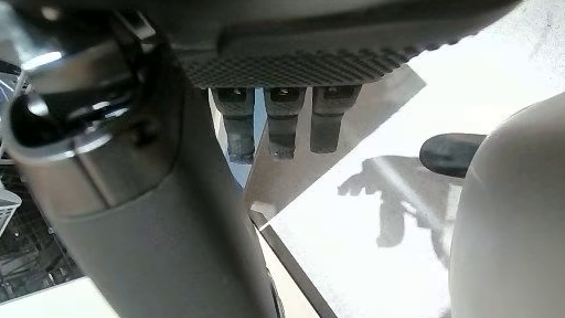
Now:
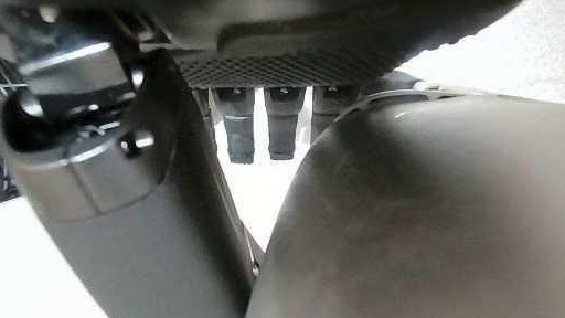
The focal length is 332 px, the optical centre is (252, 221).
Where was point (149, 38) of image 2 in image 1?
on the gripper
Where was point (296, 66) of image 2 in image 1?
on the gripper
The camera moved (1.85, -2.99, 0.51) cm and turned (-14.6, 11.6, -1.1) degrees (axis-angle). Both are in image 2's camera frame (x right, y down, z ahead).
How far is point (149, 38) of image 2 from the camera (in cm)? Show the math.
Same point in image 1: it moves with the camera, so can't triangulate
Depth ~ 5.2 cm
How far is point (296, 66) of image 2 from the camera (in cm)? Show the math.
Same point in image 1: it moves with the camera, so can't triangulate
Depth ~ 6.8 cm
